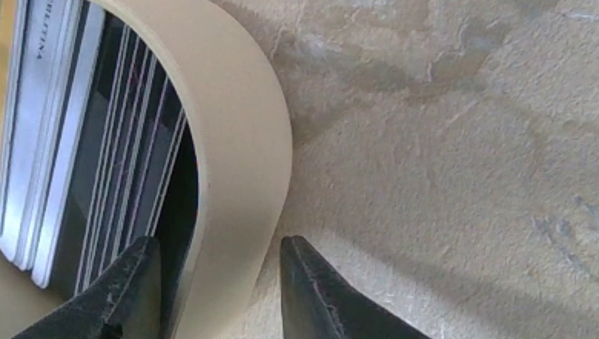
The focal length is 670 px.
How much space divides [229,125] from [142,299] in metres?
0.039

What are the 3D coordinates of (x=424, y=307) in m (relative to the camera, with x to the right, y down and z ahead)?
(0.028, 0.031, 0.154)

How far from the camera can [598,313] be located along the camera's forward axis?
13.7 cm

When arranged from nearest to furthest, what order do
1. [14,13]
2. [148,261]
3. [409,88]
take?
[148,261] < [409,88] < [14,13]

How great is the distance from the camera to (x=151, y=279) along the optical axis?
0.119m

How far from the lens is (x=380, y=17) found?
146 mm

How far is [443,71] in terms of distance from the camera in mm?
142

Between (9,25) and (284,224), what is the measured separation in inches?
3.51

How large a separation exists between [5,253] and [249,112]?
103 millimetres

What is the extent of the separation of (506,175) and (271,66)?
5.7 centimetres

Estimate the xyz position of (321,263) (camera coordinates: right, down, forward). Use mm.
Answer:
(4, 17, 125)

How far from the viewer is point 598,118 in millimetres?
131

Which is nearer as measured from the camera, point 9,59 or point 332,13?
point 332,13

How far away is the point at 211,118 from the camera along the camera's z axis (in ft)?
0.401

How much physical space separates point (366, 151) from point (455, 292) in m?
0.037

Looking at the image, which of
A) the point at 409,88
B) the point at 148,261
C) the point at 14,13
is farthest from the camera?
the point at 14,13

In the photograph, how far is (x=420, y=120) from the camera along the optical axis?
14.7cm

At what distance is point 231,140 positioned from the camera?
0.416ft

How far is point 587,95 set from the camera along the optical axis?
0.131 m

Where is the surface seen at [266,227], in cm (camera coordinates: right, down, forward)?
(-0.7, 1.2, 14.2)

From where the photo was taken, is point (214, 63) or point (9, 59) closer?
point (214, 63)

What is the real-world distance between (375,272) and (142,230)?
2.24 inches

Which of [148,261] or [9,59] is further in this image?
[9,59]
